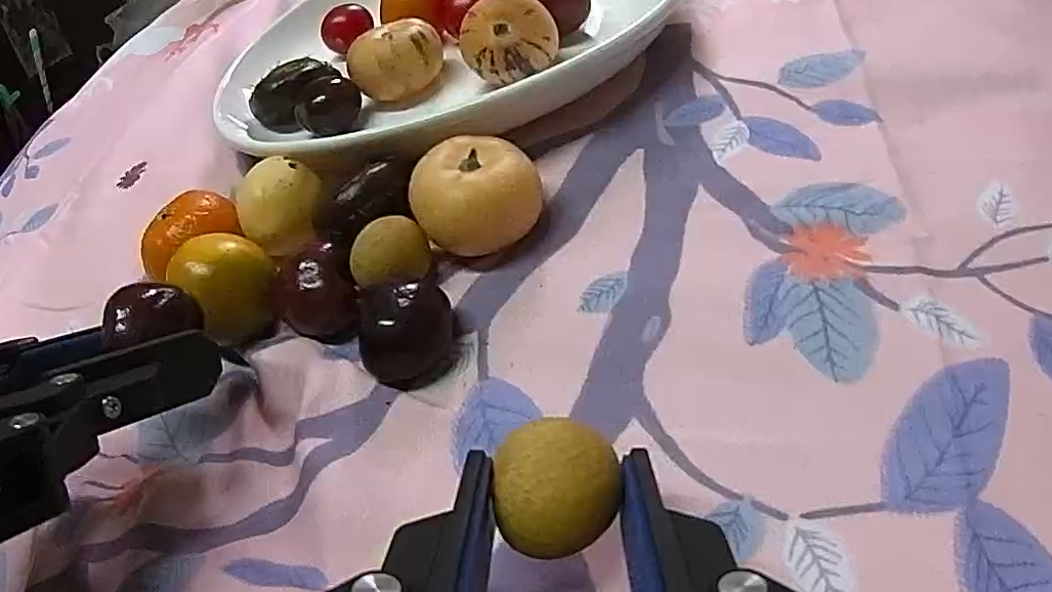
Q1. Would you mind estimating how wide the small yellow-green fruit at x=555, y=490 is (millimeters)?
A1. Looks like 23 mm.

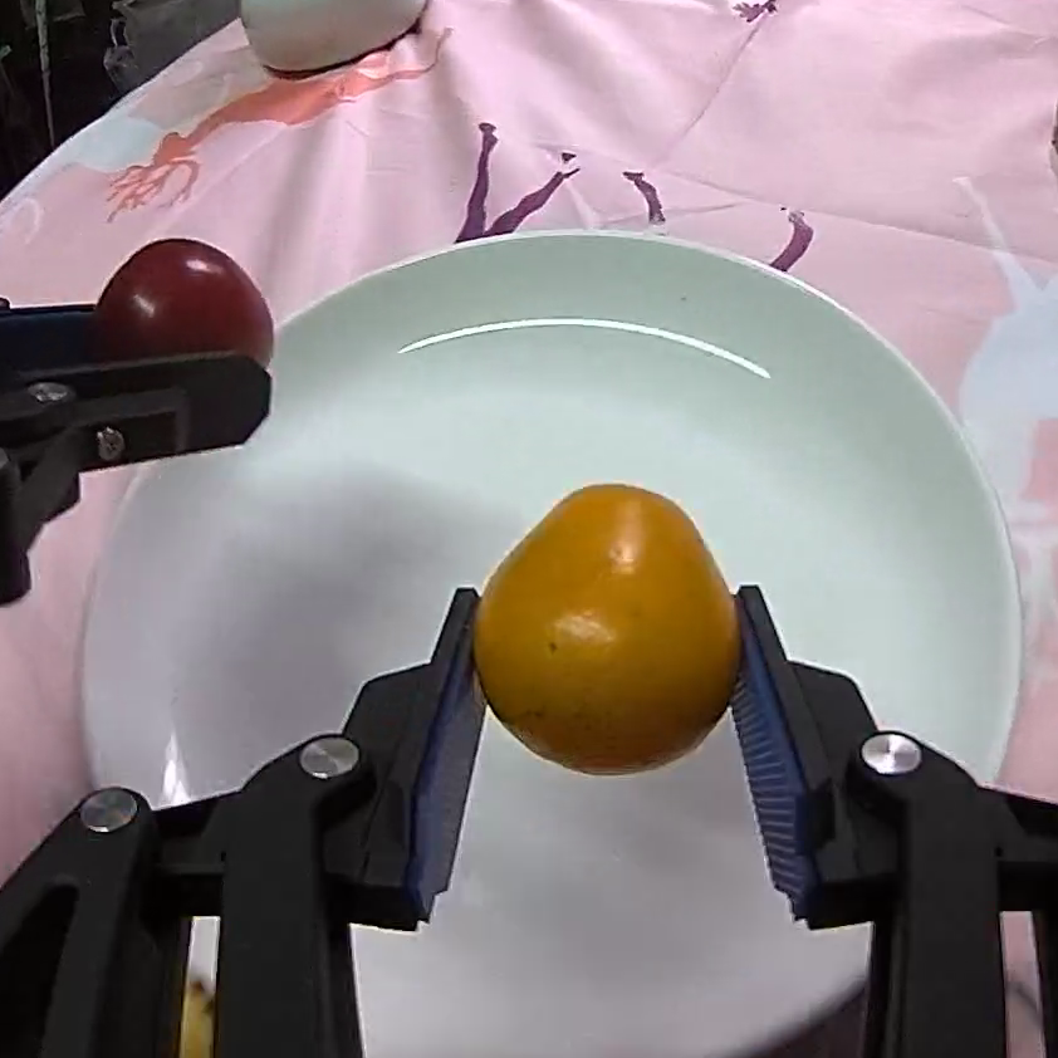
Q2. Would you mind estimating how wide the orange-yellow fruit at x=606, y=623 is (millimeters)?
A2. Looks like 38 mm.

